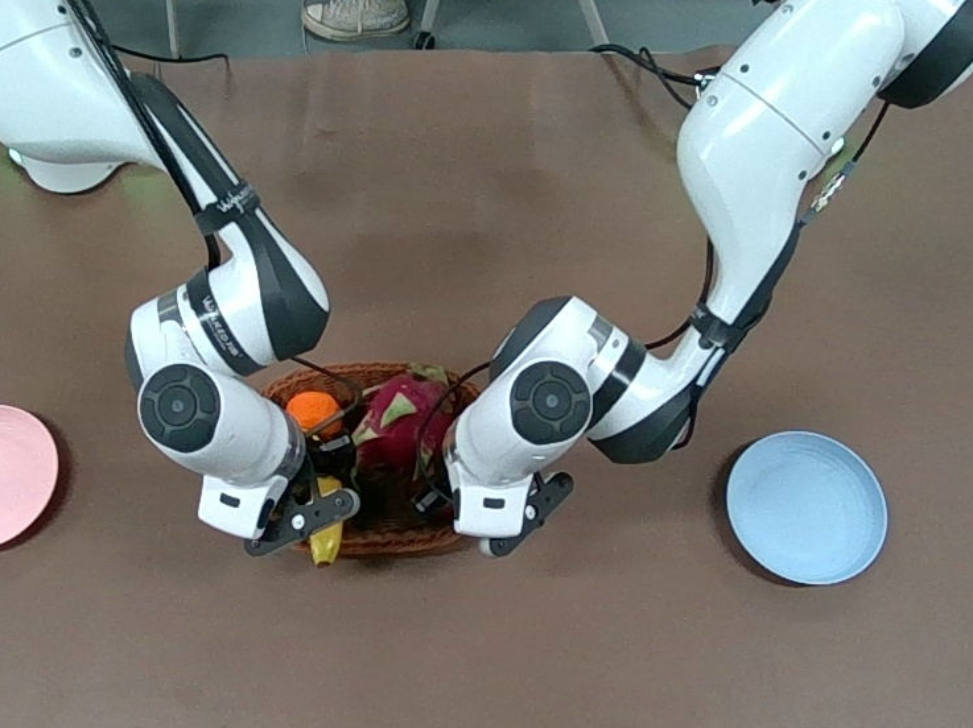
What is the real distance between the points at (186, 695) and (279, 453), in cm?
40.9
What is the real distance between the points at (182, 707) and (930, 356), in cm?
107.2
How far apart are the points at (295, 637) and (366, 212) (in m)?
0.61
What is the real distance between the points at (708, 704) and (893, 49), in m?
0.70
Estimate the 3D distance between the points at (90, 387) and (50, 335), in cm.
10.5
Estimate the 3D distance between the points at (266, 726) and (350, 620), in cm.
15.6
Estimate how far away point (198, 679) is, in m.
1.04
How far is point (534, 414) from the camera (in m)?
0.70
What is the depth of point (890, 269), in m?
1.23
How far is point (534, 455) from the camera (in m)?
0.72
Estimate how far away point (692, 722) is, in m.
1.02
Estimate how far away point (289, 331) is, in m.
0.74
